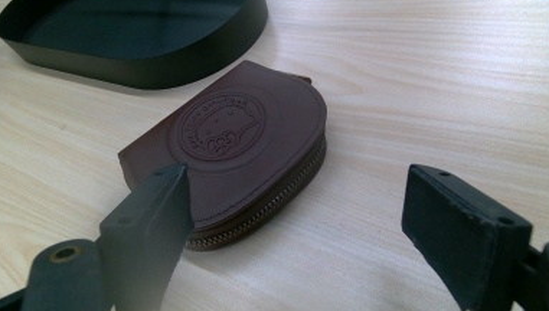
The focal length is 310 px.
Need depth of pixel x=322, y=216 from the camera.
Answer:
15.5 cm
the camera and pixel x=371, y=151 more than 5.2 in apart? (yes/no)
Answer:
yes
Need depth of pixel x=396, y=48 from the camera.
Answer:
21.4 cm
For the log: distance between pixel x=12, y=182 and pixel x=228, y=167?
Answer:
17.3 cm
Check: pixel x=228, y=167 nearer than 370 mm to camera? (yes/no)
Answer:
yes
